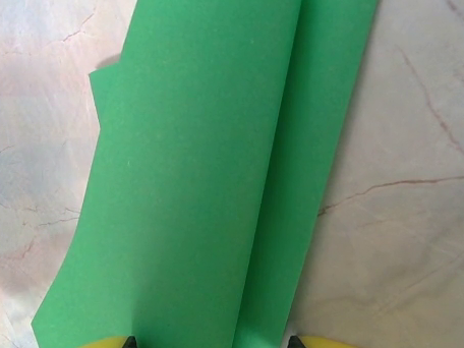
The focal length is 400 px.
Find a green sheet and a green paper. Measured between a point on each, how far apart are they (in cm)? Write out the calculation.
Green sheet: pixel (155, 269), depth ≈ 8.3 cm
Green paper: pixel (336, 17), depth ≈ 6.4 cm
Offset in the image plane ≈ 5.3 cm
Depth offset = 8.3 - 6.4 = 1.9 cm
Total distance = √(offset in the image plane² + depth offset²) = √(5.3² + 1.9²) = 5.6 cm
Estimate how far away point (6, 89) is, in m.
0.15
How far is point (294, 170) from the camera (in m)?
0.07
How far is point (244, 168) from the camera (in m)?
0.07
